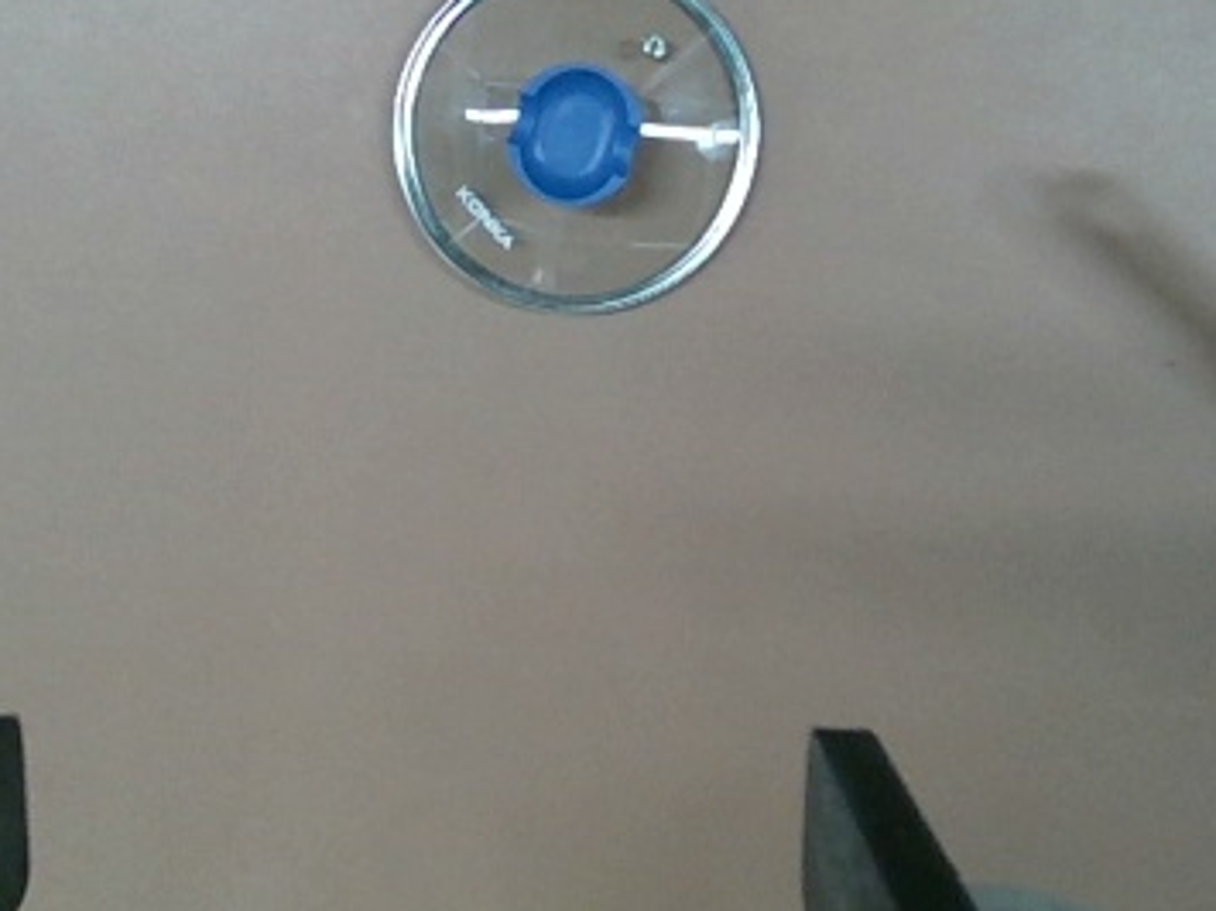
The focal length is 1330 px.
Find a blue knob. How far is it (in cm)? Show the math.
Location: (577, 131)
Edge pixels: (557, 204), (591, 67)
Apparent span = √((591 - 557)² + (204 - 67)²) = 141 px
Real span ≈ 6.1 cm
Depth = focal length × real span / apparent span = 1330 × 6.1 / 141 = 57.5 cm
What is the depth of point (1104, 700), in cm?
66.0
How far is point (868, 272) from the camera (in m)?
0.641
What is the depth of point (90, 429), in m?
0.665
